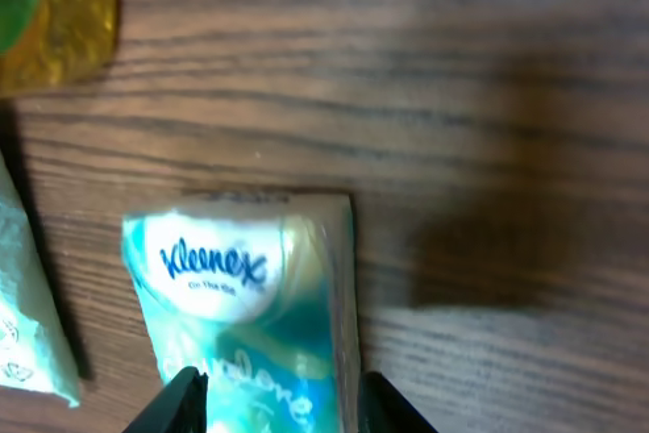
Q: fingertip offset to the Kleenex pack at 252,323 in gripper frame? (Unit: m) Reply in plain English.
Along the gripper's own axes, the Kleenex pack at 252,323 is offset from the fingertips by 0.009 metres to the left, 0.015 metres up and 0.005 metres forward.
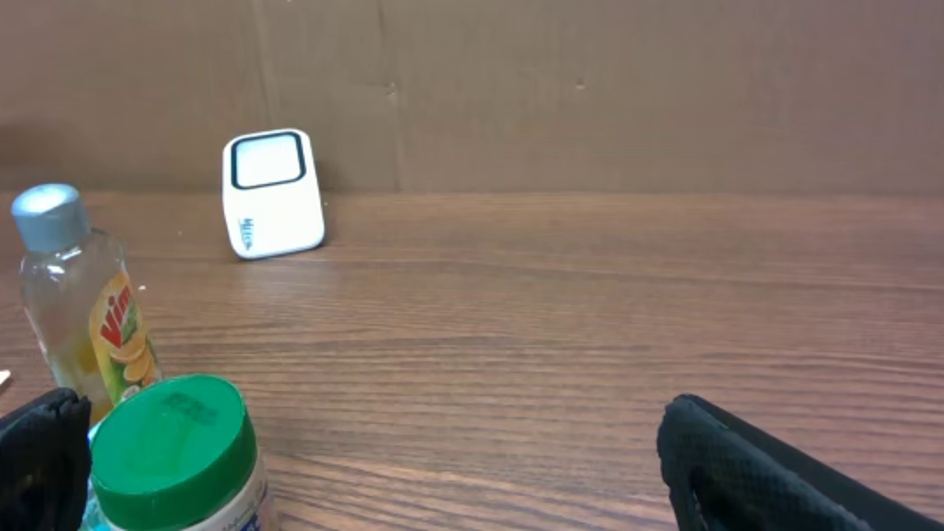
Q: fingertip offset to the jar in gripper frame? (Unit: m) Reply in plain English.
Along the gripper's own axes, the jar is offset from the fingertips by 0.086 metres to the left, 0.112 metres down and 0.095 metres forward.
